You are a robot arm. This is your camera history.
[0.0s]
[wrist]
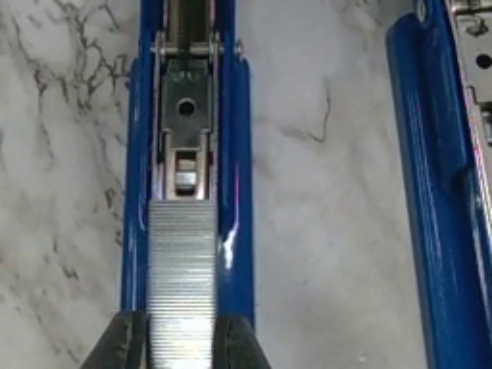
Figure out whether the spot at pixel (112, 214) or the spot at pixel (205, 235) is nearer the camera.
the spot at pixel (205, 235)
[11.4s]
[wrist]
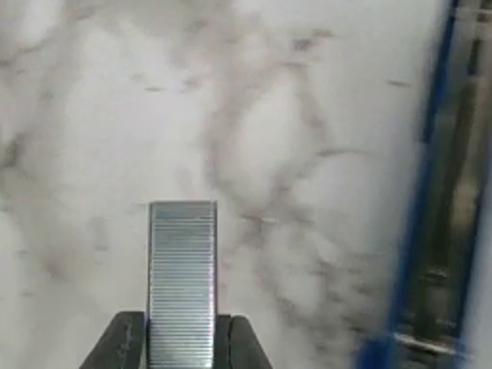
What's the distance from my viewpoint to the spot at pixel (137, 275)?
273 millimetres
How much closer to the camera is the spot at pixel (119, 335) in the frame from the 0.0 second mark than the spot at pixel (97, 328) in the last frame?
137 millimetres
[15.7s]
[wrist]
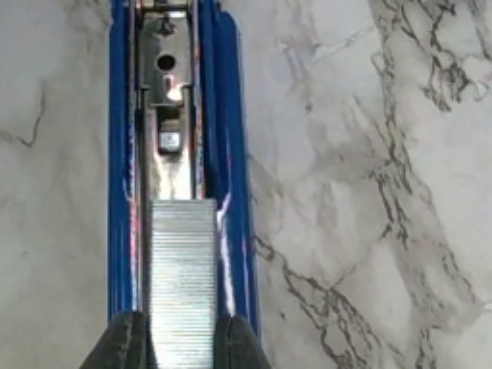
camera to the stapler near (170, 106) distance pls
182 millimetres
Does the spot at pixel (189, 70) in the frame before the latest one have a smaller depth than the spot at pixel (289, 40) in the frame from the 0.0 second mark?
no
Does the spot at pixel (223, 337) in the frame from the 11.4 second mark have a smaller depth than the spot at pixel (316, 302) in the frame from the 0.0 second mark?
yes
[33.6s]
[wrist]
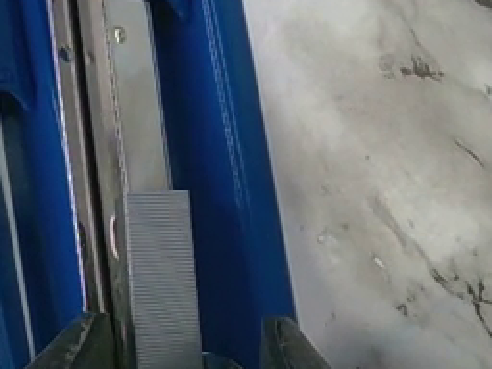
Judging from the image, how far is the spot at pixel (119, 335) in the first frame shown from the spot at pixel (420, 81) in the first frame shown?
123 millimetres
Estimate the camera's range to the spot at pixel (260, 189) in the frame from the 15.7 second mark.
204 millimetres
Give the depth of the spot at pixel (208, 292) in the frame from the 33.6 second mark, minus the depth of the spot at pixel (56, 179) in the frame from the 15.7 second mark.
-40 millimetres
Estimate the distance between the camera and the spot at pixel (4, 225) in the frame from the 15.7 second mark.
204 millimetres
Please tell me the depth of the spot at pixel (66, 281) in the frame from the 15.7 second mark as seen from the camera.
200 millimetres
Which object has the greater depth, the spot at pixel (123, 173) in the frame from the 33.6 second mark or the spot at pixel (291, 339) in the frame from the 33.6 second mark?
the spot at pixel (123, 173) in the frame from the 33.6 second mark
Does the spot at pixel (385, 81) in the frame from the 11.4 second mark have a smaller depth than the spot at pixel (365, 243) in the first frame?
no
